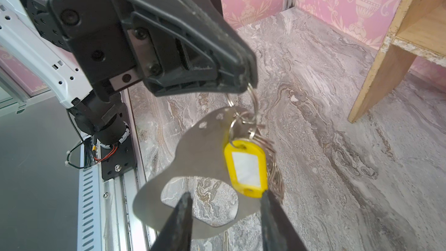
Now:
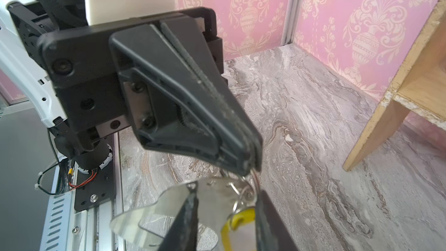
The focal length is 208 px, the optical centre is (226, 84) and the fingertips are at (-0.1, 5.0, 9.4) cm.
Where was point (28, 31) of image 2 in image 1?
[36, 9]
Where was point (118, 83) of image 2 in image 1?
[123, 33]
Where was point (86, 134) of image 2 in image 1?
[102, 87]
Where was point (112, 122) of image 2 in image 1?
[124, 76]
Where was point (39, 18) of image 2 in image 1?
out of view
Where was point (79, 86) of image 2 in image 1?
[88, 36]
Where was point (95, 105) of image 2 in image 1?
[105, 57]
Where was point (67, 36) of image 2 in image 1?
out of view
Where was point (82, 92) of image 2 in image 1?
[91, 43]
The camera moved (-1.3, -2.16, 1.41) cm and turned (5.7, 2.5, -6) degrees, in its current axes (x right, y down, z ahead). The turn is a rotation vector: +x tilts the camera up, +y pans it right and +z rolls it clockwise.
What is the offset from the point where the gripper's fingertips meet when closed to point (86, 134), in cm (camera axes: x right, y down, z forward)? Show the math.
Match in image 1: (102, 87)
Lens distortion: small, but non-square pixels can throw off triangulation
Estimated depth ≈ 12.0 cm
Right of the camera ≈ -8.1 cm
Down from the camera ≈ 2.7 cm
Offset = (right, down, depth) − fingertips = (-8.1, 2.7, 12.0) − (-0.1, 5.0, 9.4) = (-8.0, -2.3, 2.6) cm
Between the fingers? no
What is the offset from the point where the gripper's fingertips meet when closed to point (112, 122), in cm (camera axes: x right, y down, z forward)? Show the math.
Match in image 1: (124, 76)
Lens distortion: small
Corrected for the turn = (124, 76) rotated by (-5.7, -2.5, 6) degrees = (113, 85)
Shift in y = 85 − 122 = -37 px
Pixels from centre = 85 − 84 = 1 px
Depth = (focal length × move down − pixels from centre × move ahead) / shift = (208 × (-2.16) − 1 × 1.41) / (-37) = (-449.28 − 1.41) / (-37) = -450.69 / (-37) = 12.2 cm
Right of the camera = (x − centre x) × depth / focal length = (112 − 226) × 12.2 / 208 = -6.7 cm
Down from the camera = (y − centre y) × depth / focal length = (122 − 84) × 12.2 / 208 = 2.2 cm
Offset = (right, down, depth) − fingertips = (-6.7, 2.2, 12.2) − (-0.1, 5.0, 9.4) = (-6.6, -2.8, 2.8) cm
Between the fingers? no
